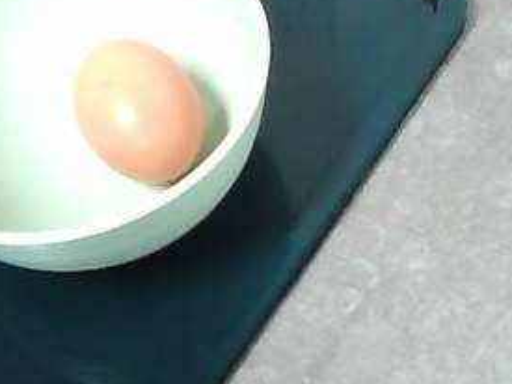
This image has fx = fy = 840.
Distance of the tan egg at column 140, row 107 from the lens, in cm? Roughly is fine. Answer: 28 cm.
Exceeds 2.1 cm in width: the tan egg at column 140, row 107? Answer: yes
